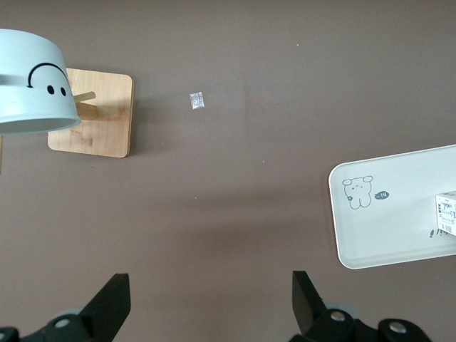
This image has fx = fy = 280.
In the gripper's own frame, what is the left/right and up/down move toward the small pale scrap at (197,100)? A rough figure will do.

left 5cm / up 17cm

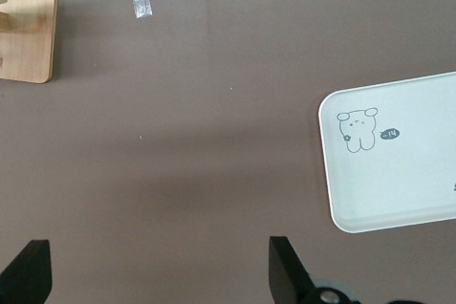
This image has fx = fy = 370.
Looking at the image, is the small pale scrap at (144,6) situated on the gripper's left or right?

left

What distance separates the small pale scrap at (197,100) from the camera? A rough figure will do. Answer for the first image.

53cm

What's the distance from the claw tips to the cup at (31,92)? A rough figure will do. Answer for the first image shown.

25cm

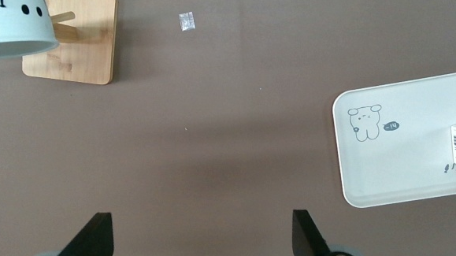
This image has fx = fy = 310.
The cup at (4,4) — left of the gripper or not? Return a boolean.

true

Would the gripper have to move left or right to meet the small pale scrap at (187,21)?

left

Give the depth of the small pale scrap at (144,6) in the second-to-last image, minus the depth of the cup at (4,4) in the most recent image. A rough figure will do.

27cm

